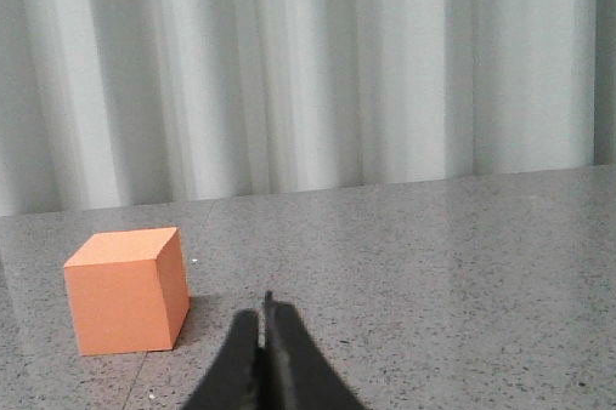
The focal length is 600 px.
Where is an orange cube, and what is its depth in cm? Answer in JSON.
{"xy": [125, 277], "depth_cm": 37.2}
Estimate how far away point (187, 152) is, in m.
0.730
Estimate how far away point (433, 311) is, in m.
0.397
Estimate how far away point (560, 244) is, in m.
0.487
